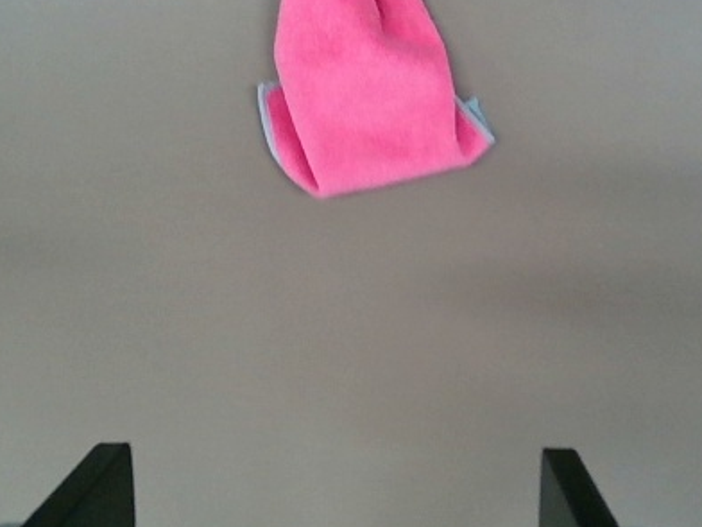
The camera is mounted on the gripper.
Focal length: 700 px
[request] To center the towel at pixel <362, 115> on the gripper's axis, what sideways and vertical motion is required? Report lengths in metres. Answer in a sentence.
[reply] In the gripper's own frame, pointing the fingers straight at the towel at pixel <362, 115> calls for a shift of 0.006 m to the left and 0.087 m up.
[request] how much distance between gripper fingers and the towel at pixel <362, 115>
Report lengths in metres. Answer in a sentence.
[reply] The towel at pixel <362, 115> is located 0.376 m from the end effector's fingertips.
